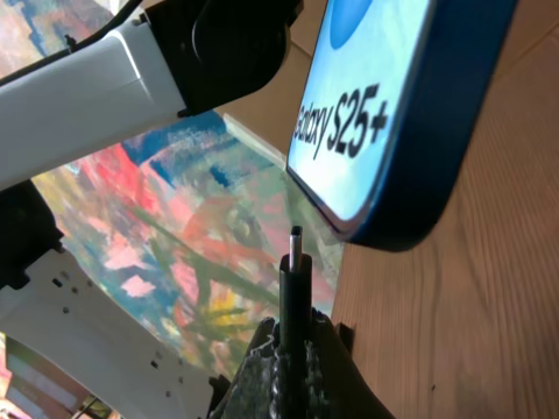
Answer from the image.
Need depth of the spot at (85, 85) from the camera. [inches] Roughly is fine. 8
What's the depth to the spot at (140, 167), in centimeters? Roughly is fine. 96
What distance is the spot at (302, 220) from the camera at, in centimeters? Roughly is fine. 92
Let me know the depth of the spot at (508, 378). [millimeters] 292
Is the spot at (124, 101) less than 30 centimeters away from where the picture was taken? Yes
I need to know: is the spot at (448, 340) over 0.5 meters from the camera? No
